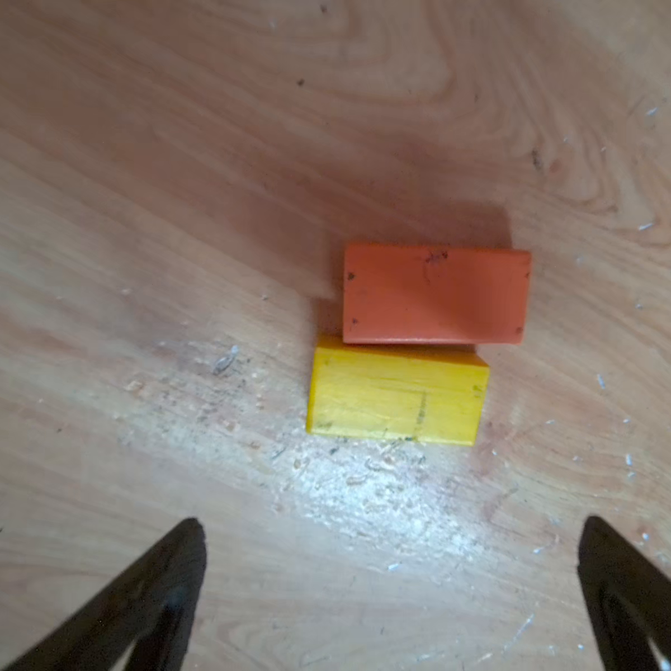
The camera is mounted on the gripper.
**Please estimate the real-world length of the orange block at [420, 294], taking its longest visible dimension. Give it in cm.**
6.0 centimetres

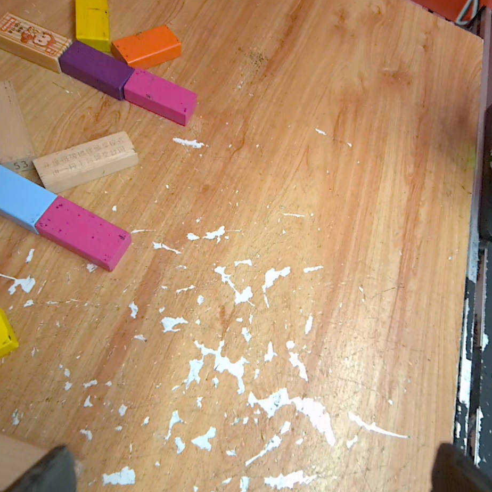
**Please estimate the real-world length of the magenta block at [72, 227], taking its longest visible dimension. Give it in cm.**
6.4 centimetres

